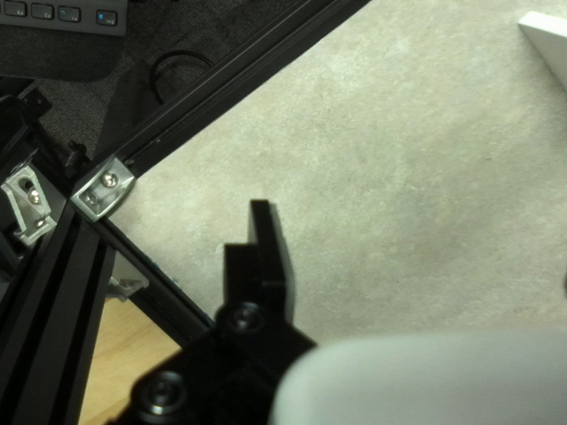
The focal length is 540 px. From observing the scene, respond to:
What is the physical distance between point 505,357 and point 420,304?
0.306 m

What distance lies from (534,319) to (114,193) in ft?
0.983

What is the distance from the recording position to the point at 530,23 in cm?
29.3

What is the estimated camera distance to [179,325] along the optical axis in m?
0.333

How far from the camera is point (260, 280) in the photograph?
11.4 centimetres

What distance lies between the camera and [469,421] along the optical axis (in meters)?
0.072

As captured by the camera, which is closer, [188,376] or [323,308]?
[188,376]

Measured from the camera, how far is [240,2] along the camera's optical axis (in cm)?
109.2

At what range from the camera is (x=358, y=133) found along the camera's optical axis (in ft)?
1.023

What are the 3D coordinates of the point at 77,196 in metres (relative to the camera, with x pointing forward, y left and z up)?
(0.280, 0.111, 0.009)

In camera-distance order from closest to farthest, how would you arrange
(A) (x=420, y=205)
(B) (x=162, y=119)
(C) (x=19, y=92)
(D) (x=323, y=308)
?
(B) (x=162, y=119) → (A) (x=420, y=205) → (D) (x=323, y=308) → (C) (x=19, y=92)

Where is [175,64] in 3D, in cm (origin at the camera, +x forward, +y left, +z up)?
(112.6, 23.0, 31.5)

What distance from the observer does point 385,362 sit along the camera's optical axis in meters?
0.080

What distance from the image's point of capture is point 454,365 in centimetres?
8.1

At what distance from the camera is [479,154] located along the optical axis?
332 millimetres

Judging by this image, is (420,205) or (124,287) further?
(420,205)

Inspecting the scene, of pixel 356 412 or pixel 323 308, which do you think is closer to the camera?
pixel 356 412

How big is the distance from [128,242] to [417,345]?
0.841 ft

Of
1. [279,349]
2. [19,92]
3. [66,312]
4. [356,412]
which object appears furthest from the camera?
[19,92]

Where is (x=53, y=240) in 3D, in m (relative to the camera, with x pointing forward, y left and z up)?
(0.245, 0.109, -0.014)

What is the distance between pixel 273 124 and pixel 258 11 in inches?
34.91

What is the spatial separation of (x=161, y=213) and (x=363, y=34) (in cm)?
14.7

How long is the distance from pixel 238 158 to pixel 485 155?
14.4cm
